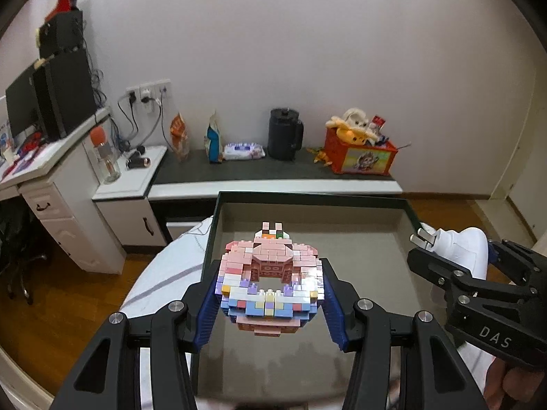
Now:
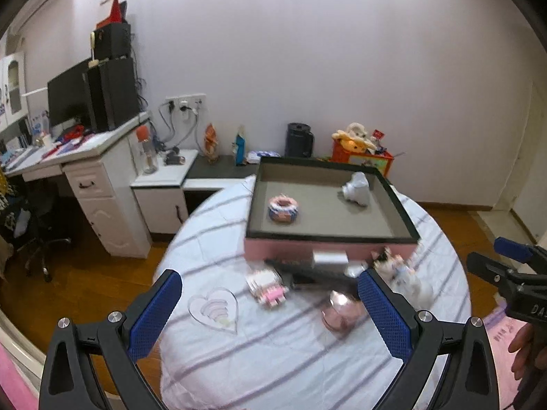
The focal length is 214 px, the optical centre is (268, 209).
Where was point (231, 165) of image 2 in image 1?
[205, 163]
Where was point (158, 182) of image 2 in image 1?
[120, 193]
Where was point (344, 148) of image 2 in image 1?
[341, 139]
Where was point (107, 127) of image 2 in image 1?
[59, 135]
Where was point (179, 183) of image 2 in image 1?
[142, 194]
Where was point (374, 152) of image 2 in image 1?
[375, 143]
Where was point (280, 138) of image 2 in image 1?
[262, 125]
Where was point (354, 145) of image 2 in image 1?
[353, 136]
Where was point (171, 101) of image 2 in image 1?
[132, 93]
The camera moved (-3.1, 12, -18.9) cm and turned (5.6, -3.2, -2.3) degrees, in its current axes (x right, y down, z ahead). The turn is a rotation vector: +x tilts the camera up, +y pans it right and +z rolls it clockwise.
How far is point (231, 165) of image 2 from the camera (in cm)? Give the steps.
In image 1: (205, 163)
Lens distortion: small
Without the rotation = (205, 163) rotated by (-5.6, 3.2, 2.3) degrees = (220, 183)
Parallax in y = 183 − 165 = 18 px
Pixels from centre = 183 − 209 = -26 px
Depth = (focal length × move down − pixels from centre × move ahead) ÷ parallax = (214 × 12 − (-26) × (-18.9)) ÷ 18 = (2568 − 491.4) ÷ 18 = 2076.6 ÷ 18 = 115.4 cm
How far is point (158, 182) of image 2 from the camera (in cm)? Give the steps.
In image 1: (120, 193)
Lens distortion: too large to triangulate
Depth ≈ 97.5 cm
